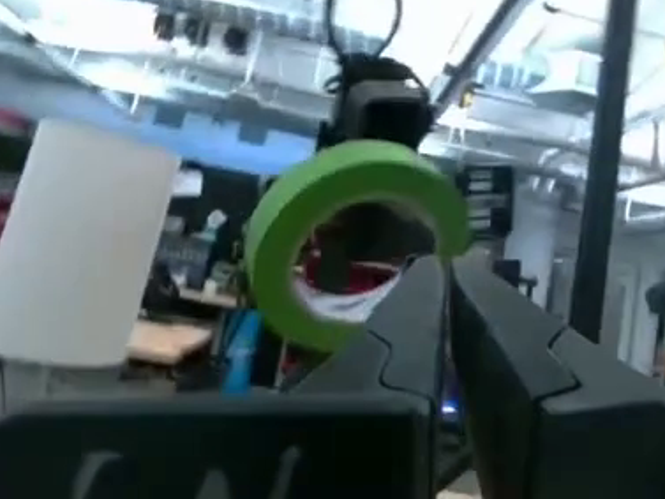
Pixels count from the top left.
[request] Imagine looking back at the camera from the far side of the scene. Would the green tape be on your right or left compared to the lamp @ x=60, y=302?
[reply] left
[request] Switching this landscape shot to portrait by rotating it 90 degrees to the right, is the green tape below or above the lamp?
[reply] below
